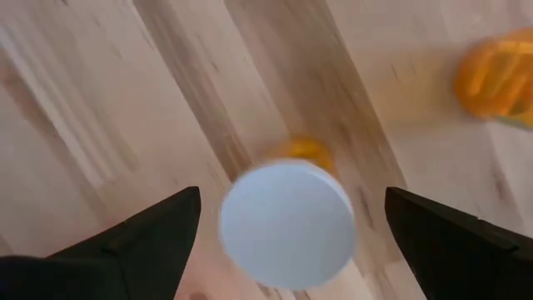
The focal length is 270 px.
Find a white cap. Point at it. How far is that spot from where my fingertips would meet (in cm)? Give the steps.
Where the fingertips would meet: at (296, 197), depth ≈ 10.9 cm
White cap: at (287, 224), depth ≈ 8.5 cm
Ahead = object depth - fingertip depth = 8.5 - 10.9 = -2.4 cm
Right of the fingertips ≈ -0.5 cm
Down from the fingertips ≈ 0.5 cm
Distance = sqrt(ahead^2 + right^2 + down^2) = sqrt((-2.4)^2 + (-0.5)^2 + 0.5^2) = 2.5 cm
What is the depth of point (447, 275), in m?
0.074
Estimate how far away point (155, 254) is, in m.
0.073
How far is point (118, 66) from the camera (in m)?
0.153
